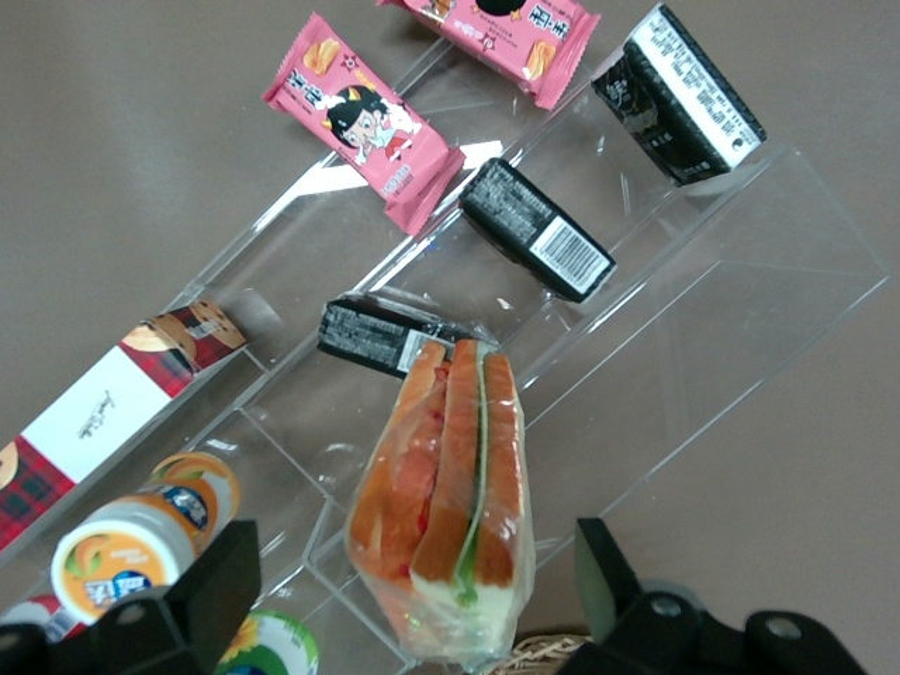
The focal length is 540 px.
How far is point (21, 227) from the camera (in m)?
0.375
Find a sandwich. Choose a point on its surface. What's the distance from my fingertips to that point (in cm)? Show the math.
Where the fingertips would meet: pixel (422, 524), depth ~ 15.5 cm
Sandwich: pixel (446, 492), depth ~ 16.2 cm
Ahead = object depth - fingertip depth = 16.2 - 15.5 = 0.7 cm
Right of the fingertips ~ 0.7 cm
Down from the fingertips ~ -0.7 cm
Total distance = sqrt(ahead**2 + right**2 + down**2) = sqrt(0.7**2 + 0.7**2 + (-0.7)**2) = 1.2 cm
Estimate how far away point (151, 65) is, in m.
0.359
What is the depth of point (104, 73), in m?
0.359
